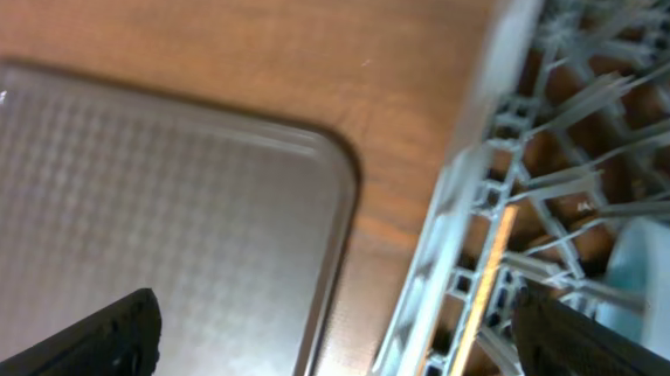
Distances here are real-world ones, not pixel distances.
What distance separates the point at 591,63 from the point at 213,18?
0.310 metres

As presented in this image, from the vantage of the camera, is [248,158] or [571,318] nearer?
[571,318]

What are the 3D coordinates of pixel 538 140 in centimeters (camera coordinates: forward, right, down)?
(28.5, 15.2, -3.6)

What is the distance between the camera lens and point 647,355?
0.063 metres

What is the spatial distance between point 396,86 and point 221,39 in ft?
0.528

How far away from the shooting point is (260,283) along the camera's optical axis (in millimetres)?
306

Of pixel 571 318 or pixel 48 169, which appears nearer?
pixel 571 318

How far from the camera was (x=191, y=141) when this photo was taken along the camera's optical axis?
0.325 m

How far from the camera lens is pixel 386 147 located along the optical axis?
0.303 meters

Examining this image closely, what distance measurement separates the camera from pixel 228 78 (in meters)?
0.327

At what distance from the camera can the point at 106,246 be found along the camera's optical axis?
327 mm

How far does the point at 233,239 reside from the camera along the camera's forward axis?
0.312 meters

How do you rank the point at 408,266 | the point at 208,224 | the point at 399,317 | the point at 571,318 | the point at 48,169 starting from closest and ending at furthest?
the point at 571,318
the point at 399,317
the point at 408,266
the point at 208,224
the point at 48,169

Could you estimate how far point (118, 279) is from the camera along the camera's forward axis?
1.059 ft

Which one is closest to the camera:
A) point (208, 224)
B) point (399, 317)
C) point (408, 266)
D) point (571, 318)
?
point (571, 318)

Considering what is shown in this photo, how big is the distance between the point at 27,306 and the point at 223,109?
9.84 inches

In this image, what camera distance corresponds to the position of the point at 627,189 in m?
0.272

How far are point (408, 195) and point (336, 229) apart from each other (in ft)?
0.206

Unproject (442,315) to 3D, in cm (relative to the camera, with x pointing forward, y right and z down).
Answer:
(28.1, 7.9, 9.4)

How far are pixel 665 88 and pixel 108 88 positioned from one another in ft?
1.470

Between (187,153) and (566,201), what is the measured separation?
0.302 meters

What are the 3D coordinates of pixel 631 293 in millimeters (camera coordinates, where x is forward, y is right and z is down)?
(214, 166, 59)

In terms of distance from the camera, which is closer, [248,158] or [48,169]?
[248,158]
